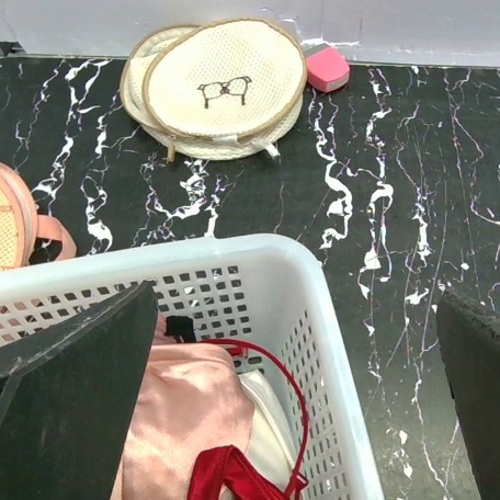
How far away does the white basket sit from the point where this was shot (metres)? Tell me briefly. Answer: The white basket sits about 0.314 metres away.
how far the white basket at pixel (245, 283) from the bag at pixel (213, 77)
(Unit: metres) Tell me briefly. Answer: About 0.269 metres.
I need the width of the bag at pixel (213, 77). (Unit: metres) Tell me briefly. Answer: Roughly 0.187 metres.
